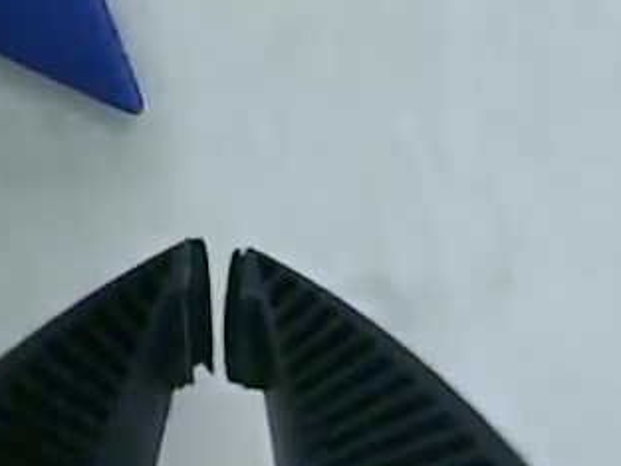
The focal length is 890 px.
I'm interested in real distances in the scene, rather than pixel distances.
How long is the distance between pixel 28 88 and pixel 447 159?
0.232 feet

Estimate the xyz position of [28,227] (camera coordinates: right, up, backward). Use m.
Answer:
(-0.049, 0.001, -0.153)

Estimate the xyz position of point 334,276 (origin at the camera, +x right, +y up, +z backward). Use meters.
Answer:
(0.004, -0.007, -0.157)

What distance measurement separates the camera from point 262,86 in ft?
0.476

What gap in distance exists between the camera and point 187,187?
0.151 m

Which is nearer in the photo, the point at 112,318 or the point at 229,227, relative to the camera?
the point at 112,318

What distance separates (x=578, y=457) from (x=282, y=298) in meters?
0.081

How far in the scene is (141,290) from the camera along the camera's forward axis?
0.117 metres

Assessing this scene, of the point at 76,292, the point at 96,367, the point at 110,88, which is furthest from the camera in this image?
the point at 76,292

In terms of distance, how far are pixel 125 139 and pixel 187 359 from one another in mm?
43

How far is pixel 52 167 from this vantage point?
149 millimetres

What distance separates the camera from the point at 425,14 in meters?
0.141

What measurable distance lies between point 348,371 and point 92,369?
0.029 m

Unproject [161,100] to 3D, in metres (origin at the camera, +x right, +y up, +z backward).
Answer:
(-0.025, 0.022, -0.146)

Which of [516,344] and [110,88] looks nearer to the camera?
[110,88]

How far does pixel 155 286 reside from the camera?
0.386 feet

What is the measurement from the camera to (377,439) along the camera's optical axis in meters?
0.094

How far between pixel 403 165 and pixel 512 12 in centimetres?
3.0

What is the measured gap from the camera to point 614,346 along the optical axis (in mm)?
162

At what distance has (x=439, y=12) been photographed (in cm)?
14.1

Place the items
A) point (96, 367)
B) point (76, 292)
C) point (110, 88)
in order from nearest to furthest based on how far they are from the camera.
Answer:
1. point (96, 367)
2. point (110, 88)
3. point (76, 292)

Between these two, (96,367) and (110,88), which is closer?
(96,367)

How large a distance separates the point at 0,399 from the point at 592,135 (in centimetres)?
10.1
